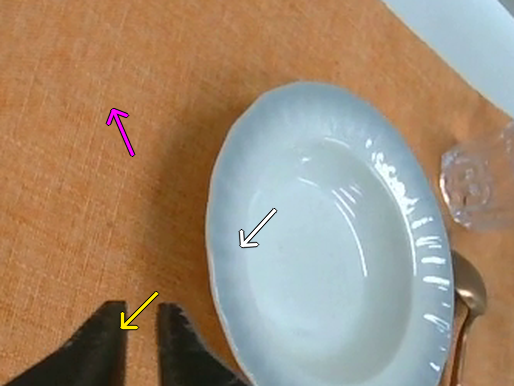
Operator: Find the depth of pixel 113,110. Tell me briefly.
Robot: 26.7 centimetres from the camera.
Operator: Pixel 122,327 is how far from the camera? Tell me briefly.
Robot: About 13.1 centimetres.
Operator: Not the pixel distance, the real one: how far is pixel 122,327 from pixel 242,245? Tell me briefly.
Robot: About 13.5 centimetres, straight-line.
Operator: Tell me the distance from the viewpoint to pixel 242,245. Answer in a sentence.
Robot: The camera is 26.4 centimetres from pixel 242,245.
